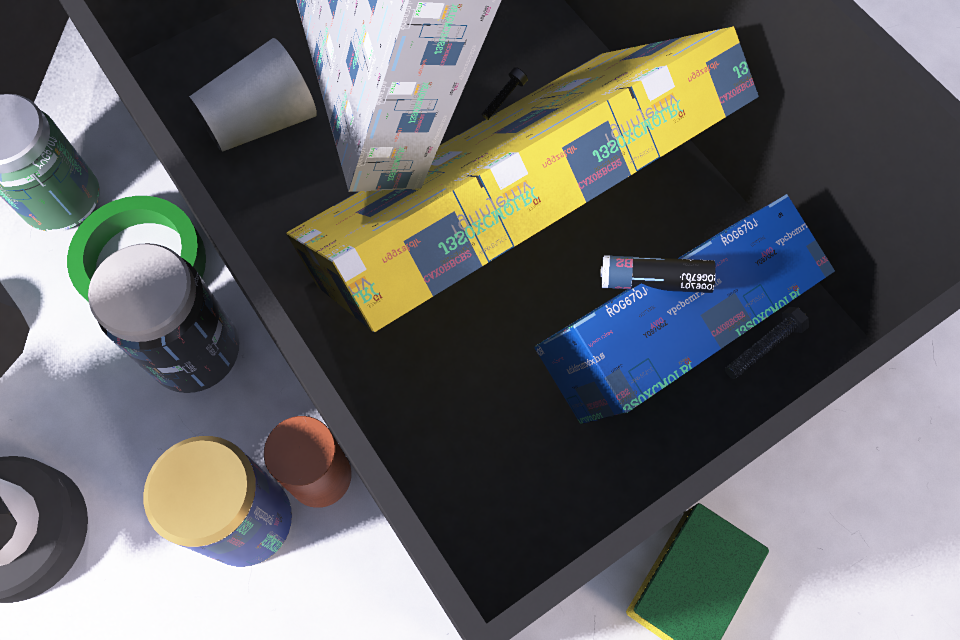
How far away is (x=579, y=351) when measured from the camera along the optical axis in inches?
21.02

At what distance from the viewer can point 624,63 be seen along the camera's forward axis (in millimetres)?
637

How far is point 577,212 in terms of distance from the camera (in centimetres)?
71.3

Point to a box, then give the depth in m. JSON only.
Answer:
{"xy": [683, 323], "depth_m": 0.546}

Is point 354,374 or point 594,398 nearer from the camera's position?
point 594,398

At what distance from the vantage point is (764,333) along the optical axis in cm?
67.5

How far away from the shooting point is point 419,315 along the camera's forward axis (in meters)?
0.677

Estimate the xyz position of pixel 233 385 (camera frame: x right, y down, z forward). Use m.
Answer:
(-0.189, 0.050, 0.657)

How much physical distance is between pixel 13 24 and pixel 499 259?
26.77 inches

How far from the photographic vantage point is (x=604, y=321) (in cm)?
53.0

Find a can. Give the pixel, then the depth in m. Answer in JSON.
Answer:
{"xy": [217, 502], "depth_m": 0.503}

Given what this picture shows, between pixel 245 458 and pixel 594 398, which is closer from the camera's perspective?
pixel 245 458

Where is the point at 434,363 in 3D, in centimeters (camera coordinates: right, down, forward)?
(-3.5, 3.4, 66.2)

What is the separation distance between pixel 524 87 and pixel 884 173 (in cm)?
31.9

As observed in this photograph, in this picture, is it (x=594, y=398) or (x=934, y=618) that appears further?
(x=934, y=618)

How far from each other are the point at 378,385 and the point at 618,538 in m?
0.295

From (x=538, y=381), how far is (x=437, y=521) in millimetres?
130

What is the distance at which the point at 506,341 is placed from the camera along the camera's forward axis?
26.36 inches

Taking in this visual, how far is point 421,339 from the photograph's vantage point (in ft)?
2.196
